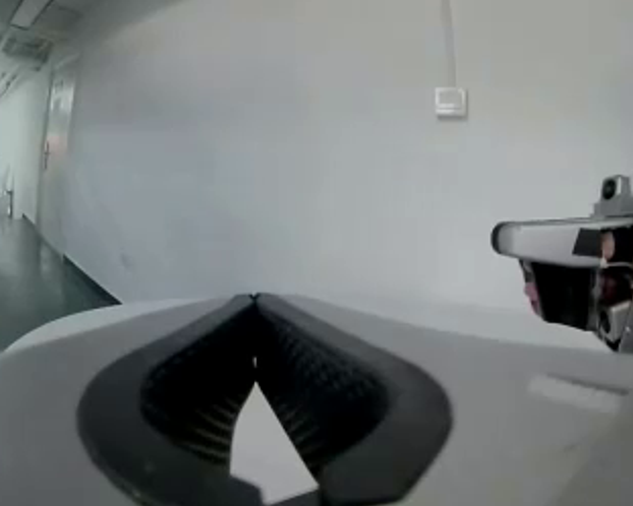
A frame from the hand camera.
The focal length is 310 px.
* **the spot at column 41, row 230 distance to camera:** 2.84 m
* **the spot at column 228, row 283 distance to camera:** 1.40 m
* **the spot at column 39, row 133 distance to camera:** 2.64 m
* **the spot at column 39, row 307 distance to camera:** 1.76 m
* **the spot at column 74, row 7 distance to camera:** 1.75 m
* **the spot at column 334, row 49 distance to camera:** 0.95 m
